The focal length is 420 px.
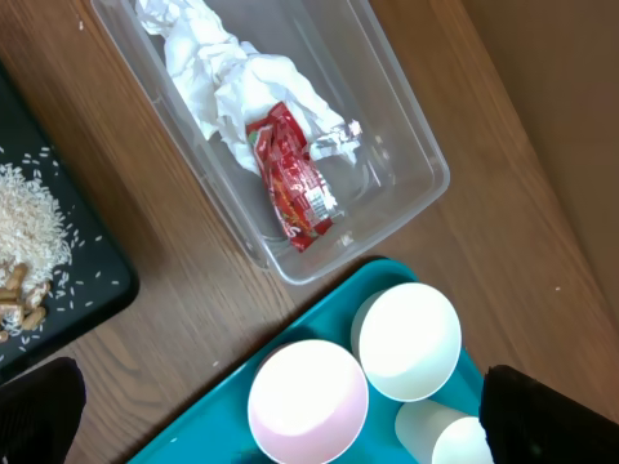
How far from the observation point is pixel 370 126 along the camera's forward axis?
18.00 inches

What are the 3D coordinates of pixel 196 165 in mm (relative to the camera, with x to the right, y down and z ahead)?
(-112, -66, 409)

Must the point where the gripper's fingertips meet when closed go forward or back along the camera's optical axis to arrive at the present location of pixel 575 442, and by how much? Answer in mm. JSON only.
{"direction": "back", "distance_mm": 26}

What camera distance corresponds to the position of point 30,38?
14.13 inches

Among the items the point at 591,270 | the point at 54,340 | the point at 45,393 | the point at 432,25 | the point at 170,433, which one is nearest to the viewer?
the point at 45,393

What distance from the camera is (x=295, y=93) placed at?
0.387 metres

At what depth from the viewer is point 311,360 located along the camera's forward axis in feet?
1.375

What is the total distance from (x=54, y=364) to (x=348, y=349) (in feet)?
1.310

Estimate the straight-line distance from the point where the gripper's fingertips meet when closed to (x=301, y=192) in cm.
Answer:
32.1

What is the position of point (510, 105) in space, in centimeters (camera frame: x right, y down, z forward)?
(25.5, -16.2, 54.9)

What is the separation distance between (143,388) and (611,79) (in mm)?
553

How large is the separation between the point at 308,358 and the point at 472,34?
0.440m

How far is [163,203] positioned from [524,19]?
0.440 metres

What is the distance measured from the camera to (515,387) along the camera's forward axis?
0.281ft

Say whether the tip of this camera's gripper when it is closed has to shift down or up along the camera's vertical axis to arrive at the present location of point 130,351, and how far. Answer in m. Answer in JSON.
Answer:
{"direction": "down", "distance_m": 0.079}

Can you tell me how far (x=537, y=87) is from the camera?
0.509 m

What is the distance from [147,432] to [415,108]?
1.281 ft

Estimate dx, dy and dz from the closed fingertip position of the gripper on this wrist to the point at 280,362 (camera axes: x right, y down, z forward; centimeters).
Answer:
(-2.2, 9.4, 31.2)

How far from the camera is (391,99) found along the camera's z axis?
390 millimetres

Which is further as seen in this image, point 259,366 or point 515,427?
point 259,366

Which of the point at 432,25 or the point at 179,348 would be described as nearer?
the point at 179,348

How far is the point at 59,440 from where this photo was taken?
8.3cm

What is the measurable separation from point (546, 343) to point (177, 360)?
1.531 feet

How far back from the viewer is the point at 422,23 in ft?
1.663

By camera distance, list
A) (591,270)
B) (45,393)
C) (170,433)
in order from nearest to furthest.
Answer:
(45,393)
(170,433)
(591,270)

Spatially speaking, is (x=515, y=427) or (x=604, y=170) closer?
(x=515, y=427)

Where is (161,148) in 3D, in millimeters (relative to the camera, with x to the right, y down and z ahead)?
(-143, -81, 398)
